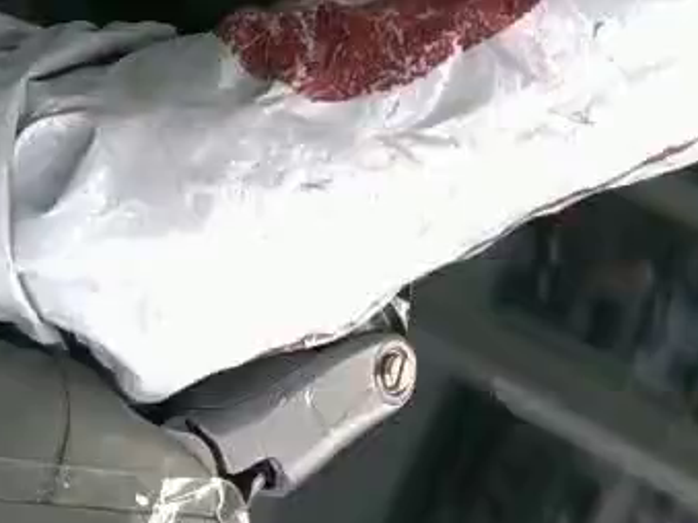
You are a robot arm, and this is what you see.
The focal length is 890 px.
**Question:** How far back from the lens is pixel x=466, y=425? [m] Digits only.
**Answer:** 2.487

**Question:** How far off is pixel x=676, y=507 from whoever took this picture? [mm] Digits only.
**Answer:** 2258

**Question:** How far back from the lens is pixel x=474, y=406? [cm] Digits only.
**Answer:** 248.5

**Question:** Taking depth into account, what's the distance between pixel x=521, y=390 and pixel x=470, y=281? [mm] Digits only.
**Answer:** 355

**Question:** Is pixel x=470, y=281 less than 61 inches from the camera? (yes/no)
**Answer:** No

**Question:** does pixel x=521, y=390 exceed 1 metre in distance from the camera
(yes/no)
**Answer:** Yes

